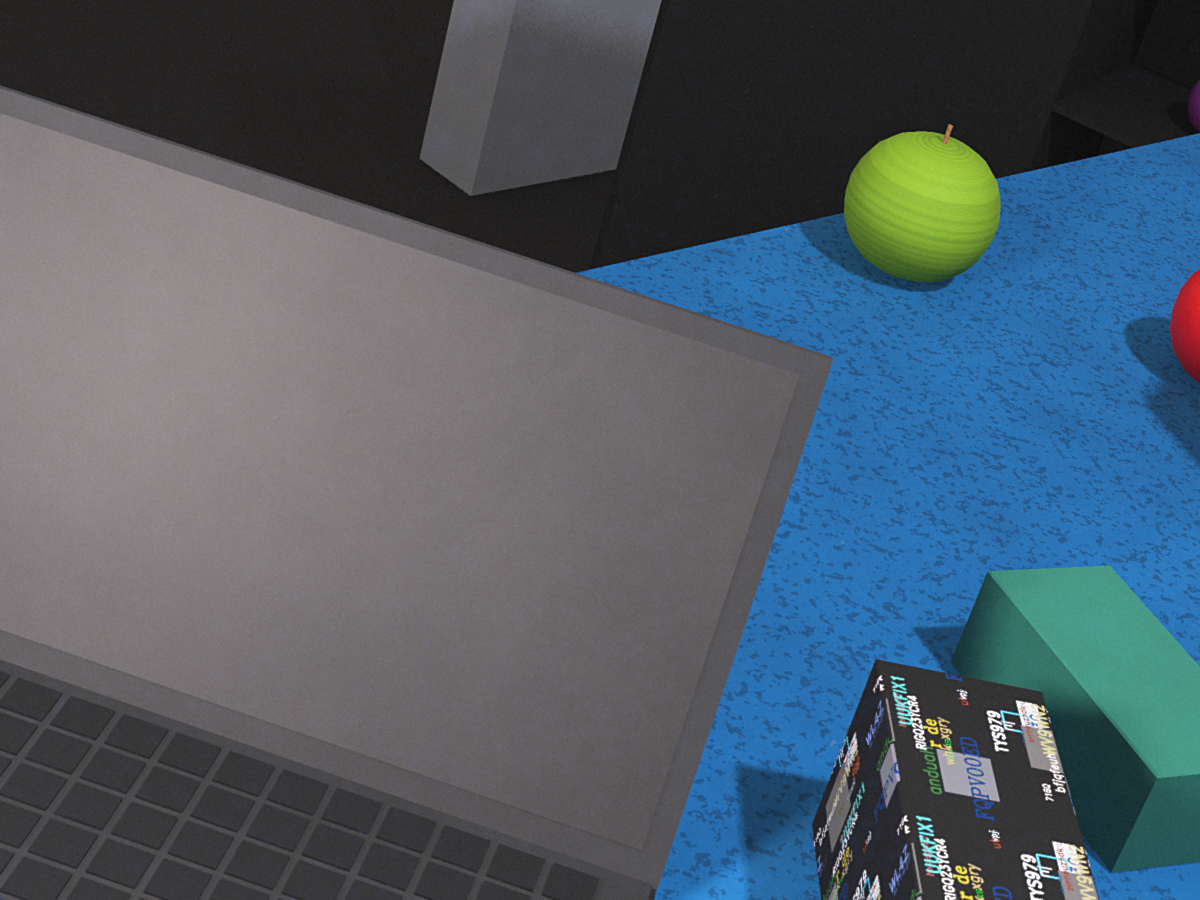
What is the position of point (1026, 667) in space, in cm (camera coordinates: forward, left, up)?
(86.0, -16.6, -8.4)

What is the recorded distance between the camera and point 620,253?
1.920 m

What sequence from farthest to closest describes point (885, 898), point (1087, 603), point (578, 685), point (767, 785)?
point (1087, 603) → point (767, 785) → point (578, 685) → point (885, 898)

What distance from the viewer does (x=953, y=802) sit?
0.701 metres

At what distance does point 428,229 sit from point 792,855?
254mm

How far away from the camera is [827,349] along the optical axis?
1.115 metres

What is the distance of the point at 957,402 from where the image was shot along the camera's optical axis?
1101 millimetres

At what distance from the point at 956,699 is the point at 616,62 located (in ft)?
8.433

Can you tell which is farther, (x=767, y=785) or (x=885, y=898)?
(x=767, y=785)

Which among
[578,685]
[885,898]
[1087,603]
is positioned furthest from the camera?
[1087,603]

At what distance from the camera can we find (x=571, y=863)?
2.406 ft

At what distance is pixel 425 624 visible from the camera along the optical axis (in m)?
0.739

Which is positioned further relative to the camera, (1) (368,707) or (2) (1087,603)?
(2) (1087,603)

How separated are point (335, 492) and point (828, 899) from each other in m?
0.217

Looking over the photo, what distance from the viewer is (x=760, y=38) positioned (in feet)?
6.049

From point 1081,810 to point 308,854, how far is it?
30.1cm

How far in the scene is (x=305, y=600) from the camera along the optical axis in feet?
2.435

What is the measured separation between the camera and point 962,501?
3.346 ft

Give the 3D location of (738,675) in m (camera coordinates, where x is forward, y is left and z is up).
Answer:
(0.864, -0.054, -0.088)

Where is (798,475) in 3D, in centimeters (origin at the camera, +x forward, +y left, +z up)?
(100.4, -9.0, -1.2)

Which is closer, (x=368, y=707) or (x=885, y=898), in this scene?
(x=885, y=898)

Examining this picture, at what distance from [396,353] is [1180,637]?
40.9 centimetres

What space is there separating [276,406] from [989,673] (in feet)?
1.035
